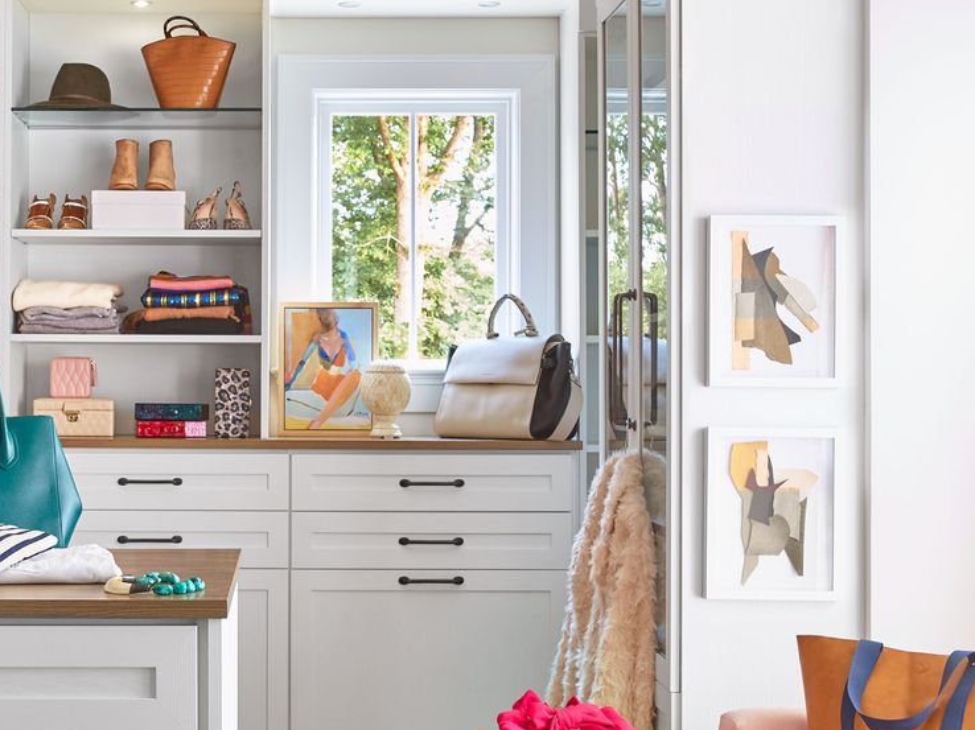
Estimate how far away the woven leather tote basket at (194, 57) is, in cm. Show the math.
Opposite edges: (186, 16), (186, 110)
Physical size ≈ 26.5 cm
Size in the image = 110 - 16 = 94 px
Focal length ≈ 1530 px
Depth = focal length * physical size / size in the image = 1530 * 26.5 / 94 = 431.3 cm
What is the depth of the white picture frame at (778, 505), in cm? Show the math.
Opposite edges: (772, 432), (771, 601)
Physical size ≈ 33.9 cm
Size in the image = sqrt((772 - 771)^2 + (601 - 432)^2) = 169 px
Depth = focal length * physical size / size in the image = 1530 * 33.9 / 169 = 306.9 cm
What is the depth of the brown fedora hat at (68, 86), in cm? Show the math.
Opposite edges: (33, 107), (112, 107)
Physical size ≈ 21.9 cm
Size in the image = 112 - 33 = 79 px
Depth = focal length * physical size / size in the image = 1530 * 21.9 / 79 = 424.1 cm
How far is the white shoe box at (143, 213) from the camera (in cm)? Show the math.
Opposite edges: (89, 212), (186, 214)
Physical size ≈ 27.3 cm
Size in the image = sqrt((186 - 89)^2 + (214 - 212)^2) = 97 px
Depth = focal length * physical size / size in the image = 1530 * 27.3 / 97 = 430.6 cm
